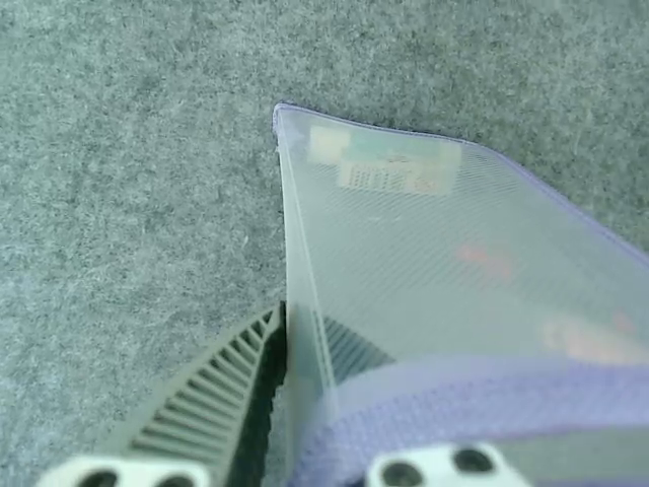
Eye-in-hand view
Seen from the camera, the spot at 577,91 lies at a depth of 25 cm.
Seen from the camera, the spot at 99,213 lies at a depth of 22 cm.
Seen from the camera, the spot at 100,314 lies at a depth of 23 cm.
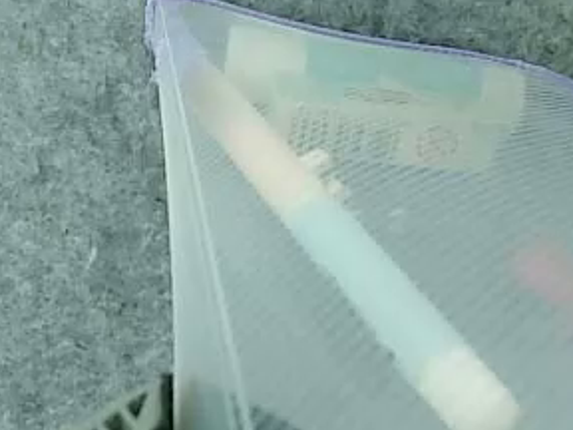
Seen from the camera, the spot at 253,40 lies at a depth of 23 cm.
Seen from the camera, the spot at 116,337 lies at a depth of 24 cm.
Seen from the camera, the spot at 548,76 lies at a depth of 26 cm.
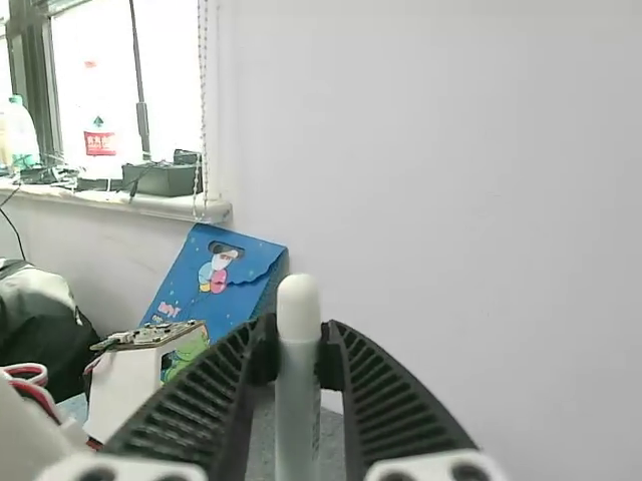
Seen from the camera, the spot at 314,116 lies at a depth of 58 cm.
Seen from the camera, the spot at 513,327 lies at a depth of 45 cm.
Seen from the camera, the spot at 57,203 lies at a depth of 107 cm.
